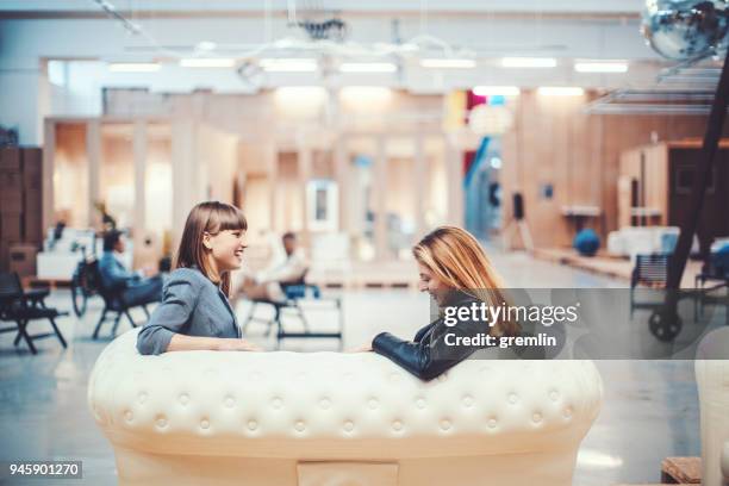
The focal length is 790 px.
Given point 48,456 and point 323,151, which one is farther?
point 323,151

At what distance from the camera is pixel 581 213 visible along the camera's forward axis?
64.5 ft

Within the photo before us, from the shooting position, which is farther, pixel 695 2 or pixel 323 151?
pixel 323 151

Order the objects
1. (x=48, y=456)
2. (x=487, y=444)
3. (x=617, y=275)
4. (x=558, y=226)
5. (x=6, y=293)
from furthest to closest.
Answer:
(x=558, y=226)
(x=617, y=275)
(x=6, y=293)
(x=48, y=456)
(x=487, y=444)

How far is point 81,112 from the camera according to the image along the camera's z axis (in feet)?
36.7

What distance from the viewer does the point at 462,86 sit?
16.9m

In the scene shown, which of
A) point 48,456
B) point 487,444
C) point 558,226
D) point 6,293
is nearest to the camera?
point 487,444

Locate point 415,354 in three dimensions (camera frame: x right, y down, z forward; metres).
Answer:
(0.15, 0.33, 2.35)

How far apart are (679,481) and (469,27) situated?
12124 millimetres

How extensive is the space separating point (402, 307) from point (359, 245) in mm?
4875

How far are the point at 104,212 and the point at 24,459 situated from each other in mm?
4941

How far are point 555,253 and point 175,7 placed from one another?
9.94 meters

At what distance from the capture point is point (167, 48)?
1357 centimetres

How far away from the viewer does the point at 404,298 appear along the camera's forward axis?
11906 mm

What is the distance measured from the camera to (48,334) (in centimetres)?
733

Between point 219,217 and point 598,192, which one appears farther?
point 598,192

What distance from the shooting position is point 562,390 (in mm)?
2365

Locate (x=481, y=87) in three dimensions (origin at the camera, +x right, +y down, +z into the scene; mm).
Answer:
(2217, -2938, 14953)

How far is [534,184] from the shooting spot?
2000 cm

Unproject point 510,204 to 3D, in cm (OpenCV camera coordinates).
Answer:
(370, -98, 2008)

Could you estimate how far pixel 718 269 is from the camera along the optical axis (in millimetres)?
9344

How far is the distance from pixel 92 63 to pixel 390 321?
912cm

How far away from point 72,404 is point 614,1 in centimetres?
1071
